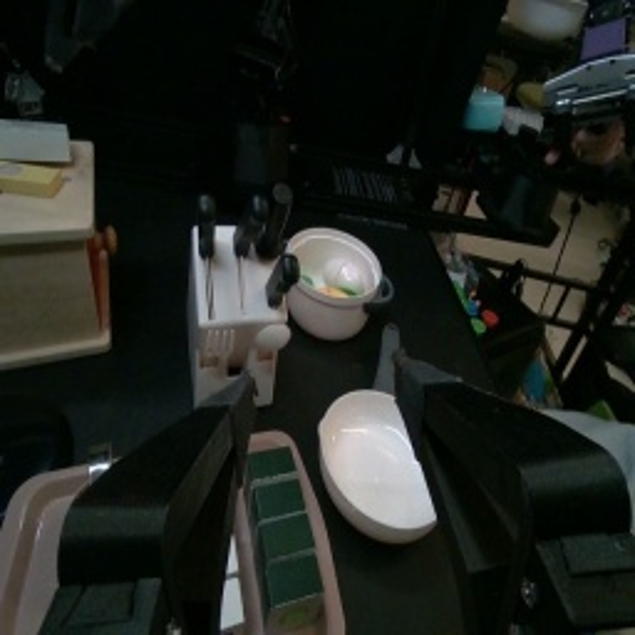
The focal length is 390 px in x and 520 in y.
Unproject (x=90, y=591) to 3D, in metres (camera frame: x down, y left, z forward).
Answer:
(0.036, 0.041, 0.069)

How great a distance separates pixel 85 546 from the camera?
0.069 meters

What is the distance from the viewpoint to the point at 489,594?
0.324ft

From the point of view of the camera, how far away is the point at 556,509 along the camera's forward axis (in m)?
0.071

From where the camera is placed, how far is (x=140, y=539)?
69mm

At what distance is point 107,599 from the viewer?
0.225ft

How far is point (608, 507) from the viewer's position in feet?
0.236

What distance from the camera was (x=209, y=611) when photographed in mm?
98

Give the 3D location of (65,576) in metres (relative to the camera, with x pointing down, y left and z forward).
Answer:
(0.034, 0.045, 0.068)

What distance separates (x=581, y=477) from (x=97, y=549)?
0.294ft

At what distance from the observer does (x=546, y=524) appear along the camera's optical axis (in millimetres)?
71

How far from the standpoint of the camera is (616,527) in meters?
0.072

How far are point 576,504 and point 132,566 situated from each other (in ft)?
0.267

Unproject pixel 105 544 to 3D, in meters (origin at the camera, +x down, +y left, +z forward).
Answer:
(0.030, 0.038, 0.069)
